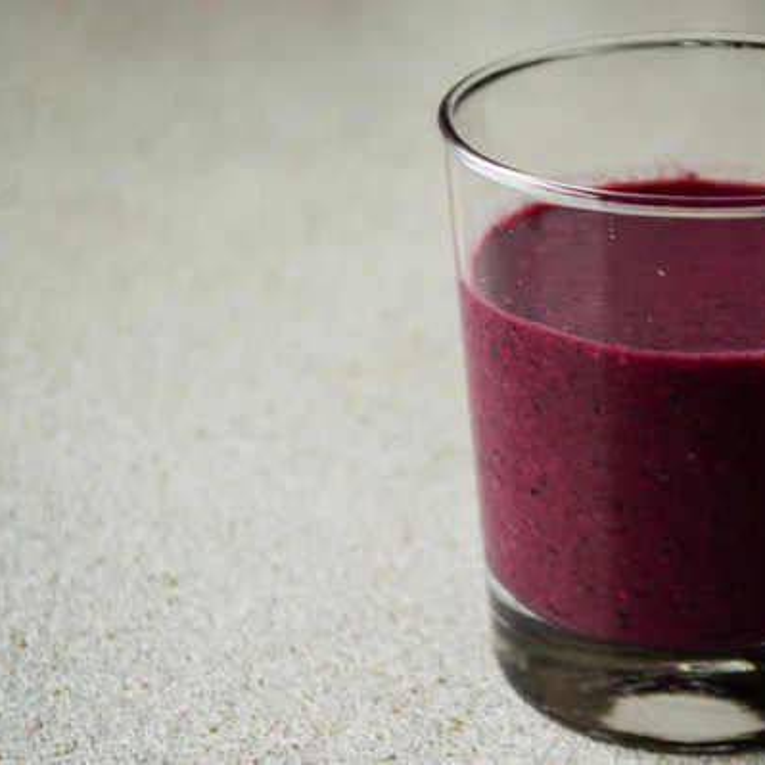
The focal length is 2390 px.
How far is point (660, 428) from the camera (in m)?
0.380
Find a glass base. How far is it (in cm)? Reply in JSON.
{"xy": [696, 677], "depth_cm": 39.7}
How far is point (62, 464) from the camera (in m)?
0.498
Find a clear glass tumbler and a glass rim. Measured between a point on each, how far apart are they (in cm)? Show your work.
Clear glass tumbler: at (698, 369), depth ≈ 37.3 cm
Glass rim: at (702, 204), depth ≈ 36.0 cm
Gap across the image ≈ 2.5 cm
Depth gap = 37.3 - 36.0 = 1.3 cm
Total distance = √(gap across the image² + depth gap²) = √(2.5² + 1.3²) = 2.8 cm
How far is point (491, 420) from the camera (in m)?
0.403
